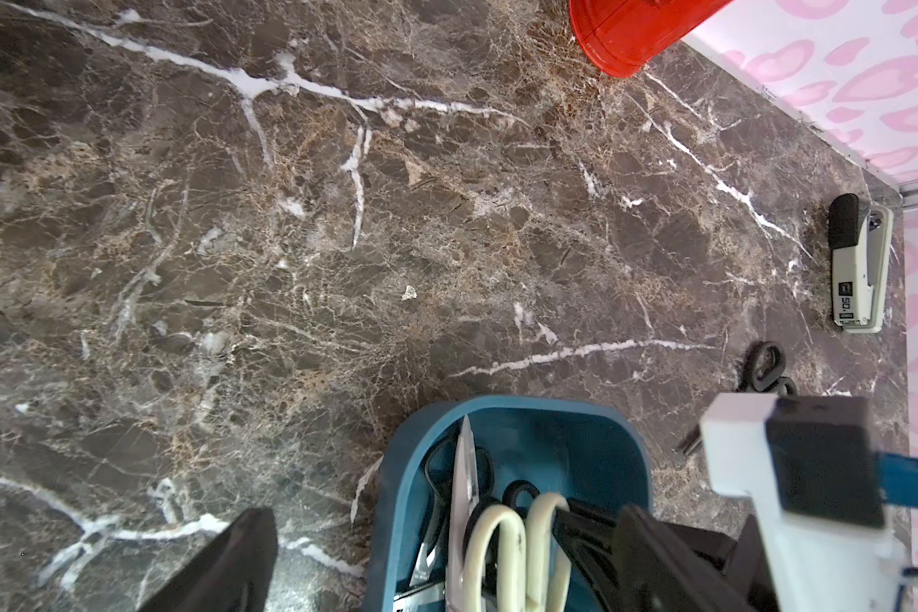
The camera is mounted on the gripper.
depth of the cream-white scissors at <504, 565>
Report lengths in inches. I'd say 8.5 in.
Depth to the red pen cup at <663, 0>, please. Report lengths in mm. The red pen cup at <663, 0> sits about 276 mm away.
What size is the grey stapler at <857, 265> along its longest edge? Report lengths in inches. around 5.8 in
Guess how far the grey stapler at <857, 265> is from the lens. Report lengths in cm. About 46.6 cm from the camera.
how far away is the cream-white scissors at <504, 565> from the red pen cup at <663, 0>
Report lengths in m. 0.348 m
